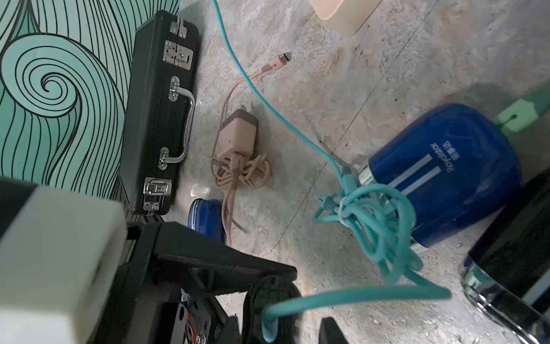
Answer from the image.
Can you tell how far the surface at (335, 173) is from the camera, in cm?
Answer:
20.9
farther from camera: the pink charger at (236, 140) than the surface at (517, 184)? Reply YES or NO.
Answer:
YES
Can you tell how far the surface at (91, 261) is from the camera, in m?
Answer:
0.061
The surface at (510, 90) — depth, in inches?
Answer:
5.2
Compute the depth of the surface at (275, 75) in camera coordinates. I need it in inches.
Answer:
10.8
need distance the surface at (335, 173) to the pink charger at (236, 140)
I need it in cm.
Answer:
11.4
